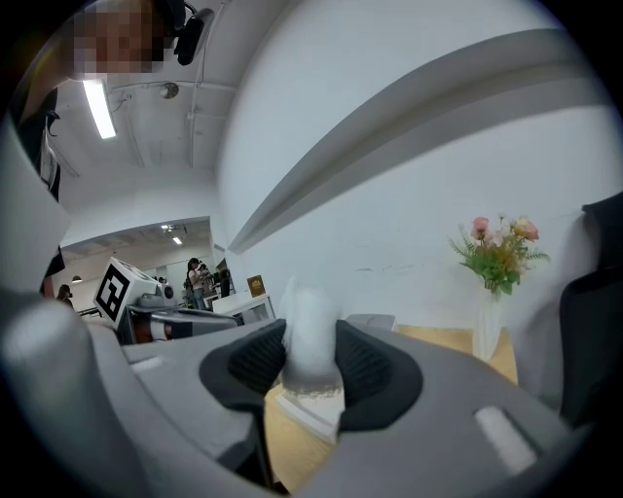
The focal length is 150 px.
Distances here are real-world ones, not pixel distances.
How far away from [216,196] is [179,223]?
2.595ft

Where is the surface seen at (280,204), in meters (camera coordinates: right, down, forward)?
(-0.221, -0.314, 1.030)

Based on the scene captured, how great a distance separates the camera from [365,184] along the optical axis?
545 mm

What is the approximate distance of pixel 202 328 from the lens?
12.9 centimetres

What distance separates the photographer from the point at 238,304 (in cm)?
133.0

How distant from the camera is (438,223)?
1.237ft

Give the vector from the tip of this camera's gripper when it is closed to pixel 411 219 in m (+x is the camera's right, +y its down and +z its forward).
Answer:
(0.350, -0.151, 0.336)

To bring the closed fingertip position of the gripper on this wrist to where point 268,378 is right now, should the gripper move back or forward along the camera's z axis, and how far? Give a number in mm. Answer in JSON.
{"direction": "back", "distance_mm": 33}

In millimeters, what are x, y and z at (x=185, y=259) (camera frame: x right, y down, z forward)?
(-4763, 428, 4558)

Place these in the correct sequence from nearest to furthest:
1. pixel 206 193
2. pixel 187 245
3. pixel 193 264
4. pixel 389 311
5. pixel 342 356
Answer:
1. pixel 342 356
2. pixel 389 311
3. pixel 206 193
4. pixel 193 264
5. pixel 187 245

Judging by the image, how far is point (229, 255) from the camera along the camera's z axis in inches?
89.55

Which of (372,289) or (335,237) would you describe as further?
(335,237)

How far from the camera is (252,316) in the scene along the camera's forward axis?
2.08m

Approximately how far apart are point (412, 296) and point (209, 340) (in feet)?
2.02

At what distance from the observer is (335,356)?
0.09 meters

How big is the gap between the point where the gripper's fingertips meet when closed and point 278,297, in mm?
1356

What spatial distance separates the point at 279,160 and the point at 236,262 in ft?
6.69

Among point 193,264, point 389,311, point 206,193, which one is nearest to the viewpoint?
point 389,311

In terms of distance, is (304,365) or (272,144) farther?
(272,144)

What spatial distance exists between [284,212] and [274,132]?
517mm

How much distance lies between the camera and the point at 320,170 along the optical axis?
2.249ft

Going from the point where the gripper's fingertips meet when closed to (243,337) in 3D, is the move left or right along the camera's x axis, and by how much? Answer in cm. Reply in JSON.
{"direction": "left", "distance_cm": 3.0}

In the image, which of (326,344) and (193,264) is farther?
(193,264)

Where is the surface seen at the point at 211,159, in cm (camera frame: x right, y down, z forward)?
(-181.0, -162.2, 213.0)

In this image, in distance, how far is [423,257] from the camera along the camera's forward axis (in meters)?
0.43

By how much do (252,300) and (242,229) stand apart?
0.73 m

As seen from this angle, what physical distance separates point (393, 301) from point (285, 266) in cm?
81.8
